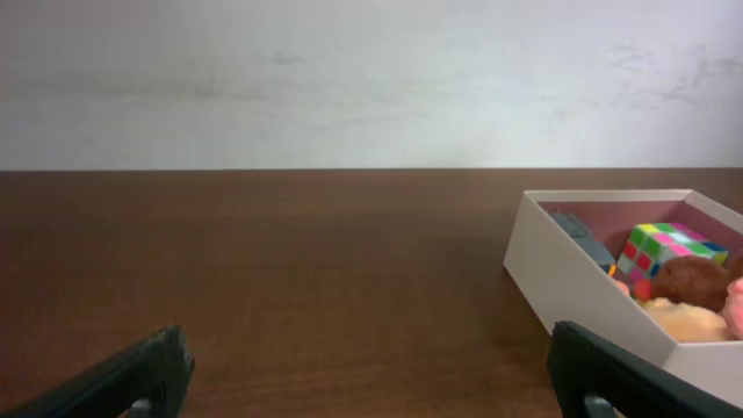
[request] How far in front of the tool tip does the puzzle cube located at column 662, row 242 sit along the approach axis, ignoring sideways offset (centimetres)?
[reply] 24.8 centimetres
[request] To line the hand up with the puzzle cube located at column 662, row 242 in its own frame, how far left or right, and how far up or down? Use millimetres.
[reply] 286 millimetres to the right, 119 millimetres down
